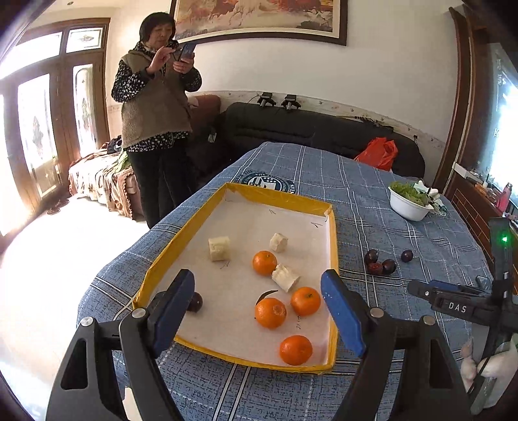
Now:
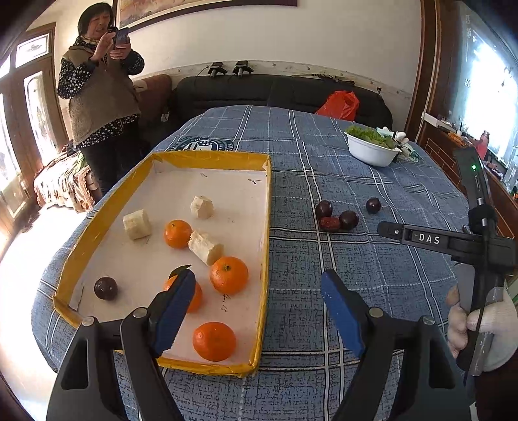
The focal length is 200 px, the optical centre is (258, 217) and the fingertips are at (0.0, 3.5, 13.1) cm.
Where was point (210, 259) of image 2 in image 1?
[292, 287]
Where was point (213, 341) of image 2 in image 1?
[299, 349]
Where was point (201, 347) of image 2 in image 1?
[287, 353]
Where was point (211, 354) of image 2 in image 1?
[296, 359]
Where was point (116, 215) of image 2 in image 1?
[193, 235]
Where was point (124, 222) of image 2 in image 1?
[210, 245]
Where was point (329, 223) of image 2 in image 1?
[375, 268]
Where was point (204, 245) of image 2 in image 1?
[289, 276]
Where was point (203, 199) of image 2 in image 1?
[282, 237]
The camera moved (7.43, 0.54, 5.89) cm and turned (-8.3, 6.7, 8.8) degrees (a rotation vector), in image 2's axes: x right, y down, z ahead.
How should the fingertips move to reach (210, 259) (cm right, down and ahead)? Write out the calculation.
In image 1: (292, 287)
Lens distortion: too large to triangulate
Estimated depth ≈ 20.1 cm
Right of the camera ≈ -5.0 cm
Down from the camera ≈ 4.3 cm
From the fingertips = (right, down, depth) − fingertips = (-5.0, 4.3, 20.1) − (0.0, 3.5, 13.1) = (-5.0, 0.8, 7.0) cm
Is that point where the fingertips would close? no
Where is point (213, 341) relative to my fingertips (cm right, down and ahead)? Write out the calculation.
In image 1: (299, 349)
Lens distortion: too large to triangulate
Estimated depth ≈ 12.9 cm
Right of the camera ≈ -3.4 cm
Down from the camera ≈ 9.5 cm
From the fingertips = (right, down, depth) − fingertips = (-3.4, 9.5, 12.9) − (0.0, 3.5, 13.1) = (-3.4, 6.0, -0.2) cm
Is that point where the fingertips would close? no
